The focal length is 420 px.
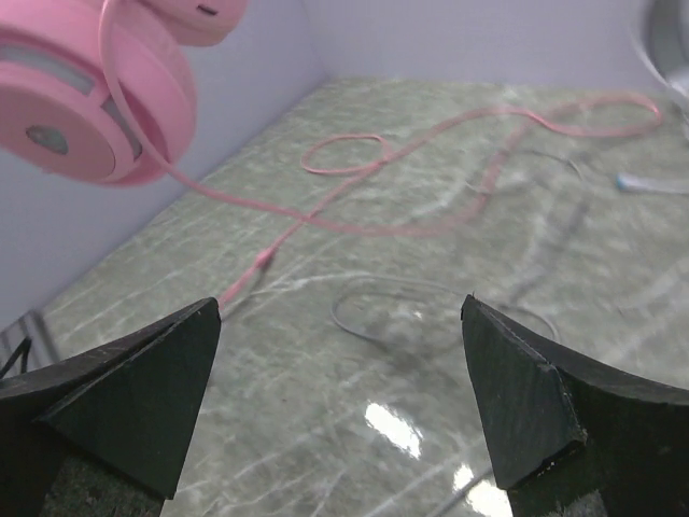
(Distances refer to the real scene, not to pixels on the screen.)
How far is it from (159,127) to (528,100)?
55.0 cm

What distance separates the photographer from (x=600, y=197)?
0.429 meters

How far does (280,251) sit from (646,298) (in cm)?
39.6

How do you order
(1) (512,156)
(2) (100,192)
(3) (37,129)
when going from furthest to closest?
(2) (100,192), (1) (512,156), (3) (37,129)

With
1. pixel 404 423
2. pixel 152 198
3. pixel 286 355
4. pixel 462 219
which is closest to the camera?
pixel 404 423

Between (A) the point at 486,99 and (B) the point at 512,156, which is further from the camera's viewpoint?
(A) the point at 486,99

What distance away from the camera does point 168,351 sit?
0.110 metres

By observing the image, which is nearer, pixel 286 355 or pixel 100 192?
pixel 286 355

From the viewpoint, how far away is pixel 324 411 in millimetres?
372

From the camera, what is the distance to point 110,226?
0.711m

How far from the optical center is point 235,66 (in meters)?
0.776

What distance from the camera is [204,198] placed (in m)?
0.730

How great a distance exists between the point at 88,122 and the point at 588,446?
7.54 inches

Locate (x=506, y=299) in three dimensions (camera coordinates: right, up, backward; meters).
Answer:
(0.140, -0.040, -0.385)

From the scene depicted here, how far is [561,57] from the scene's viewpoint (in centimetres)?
56.1

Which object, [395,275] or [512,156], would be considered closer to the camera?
[395,275]

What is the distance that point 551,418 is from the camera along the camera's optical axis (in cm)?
8.1

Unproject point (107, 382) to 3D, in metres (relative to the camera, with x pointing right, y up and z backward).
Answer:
(-0.049, -0.025, -0.083)

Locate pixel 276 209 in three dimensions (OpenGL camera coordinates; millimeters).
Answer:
(-112, 69, -623)

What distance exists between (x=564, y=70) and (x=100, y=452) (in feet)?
2.166

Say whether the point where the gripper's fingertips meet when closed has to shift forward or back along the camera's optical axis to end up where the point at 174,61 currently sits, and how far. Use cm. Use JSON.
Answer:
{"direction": "forward", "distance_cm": 3.2}

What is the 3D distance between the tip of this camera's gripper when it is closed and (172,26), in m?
0.152

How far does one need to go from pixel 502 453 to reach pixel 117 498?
9.0 cm

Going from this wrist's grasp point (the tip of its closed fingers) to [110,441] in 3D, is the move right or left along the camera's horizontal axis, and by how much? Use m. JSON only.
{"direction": "left", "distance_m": 0.044}

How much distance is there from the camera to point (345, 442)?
34.7 cm

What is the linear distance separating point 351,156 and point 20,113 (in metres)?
0.510

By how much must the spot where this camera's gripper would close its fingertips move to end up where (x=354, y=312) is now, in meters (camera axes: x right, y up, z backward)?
(0.008, -0.040, -0.288)
